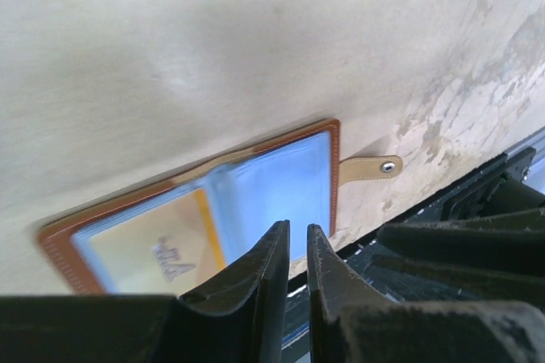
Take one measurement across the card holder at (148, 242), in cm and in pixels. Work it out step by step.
Real size ≈ 21.5 cm
Edges: (62, 274), (398, 159)
Size in the image = sqrt((398 - 62)^2 + (274 - 159)^2) = 355 px
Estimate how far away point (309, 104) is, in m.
0.20
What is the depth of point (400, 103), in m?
0.25
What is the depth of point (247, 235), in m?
0.21
